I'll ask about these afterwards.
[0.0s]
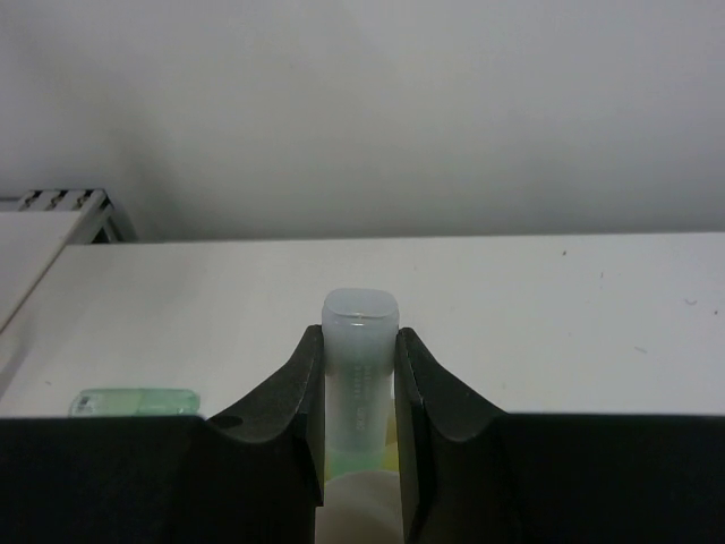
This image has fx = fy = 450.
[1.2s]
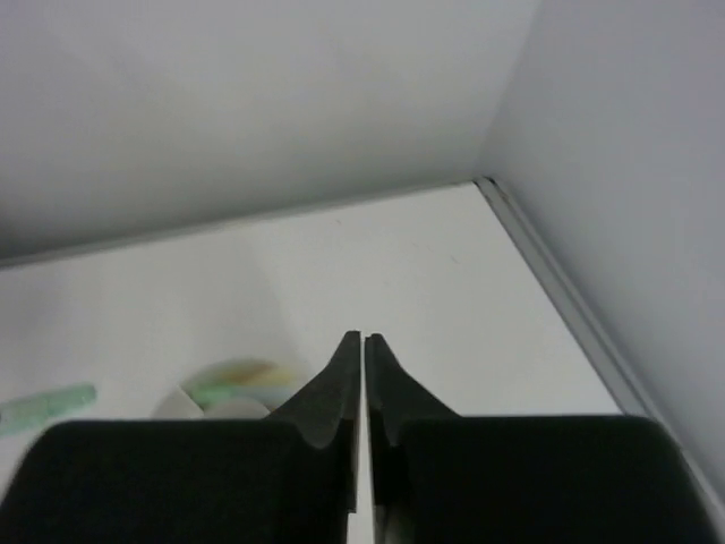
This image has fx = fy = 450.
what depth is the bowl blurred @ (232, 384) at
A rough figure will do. That's 363 mm.
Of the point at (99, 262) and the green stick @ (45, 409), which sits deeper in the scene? The point at (99, 262) is further away.
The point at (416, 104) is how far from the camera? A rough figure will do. Maybe 651 mm.
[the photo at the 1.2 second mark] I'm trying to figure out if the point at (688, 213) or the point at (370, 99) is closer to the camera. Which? The point at (688, 213) sits closer.
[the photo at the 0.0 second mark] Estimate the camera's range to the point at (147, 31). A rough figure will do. 390 mm from the camera.
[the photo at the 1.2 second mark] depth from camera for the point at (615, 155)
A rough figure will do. Maybe 521 mm.
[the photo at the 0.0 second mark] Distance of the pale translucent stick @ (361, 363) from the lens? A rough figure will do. Its depth is about 136 mm.
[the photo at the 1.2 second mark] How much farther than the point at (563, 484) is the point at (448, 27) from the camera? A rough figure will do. 535 mm, approximately.
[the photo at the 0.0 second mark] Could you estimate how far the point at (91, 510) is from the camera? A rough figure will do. 29 mm from the camera.
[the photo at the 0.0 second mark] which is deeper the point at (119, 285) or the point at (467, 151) My answer is the point at (467, 151).
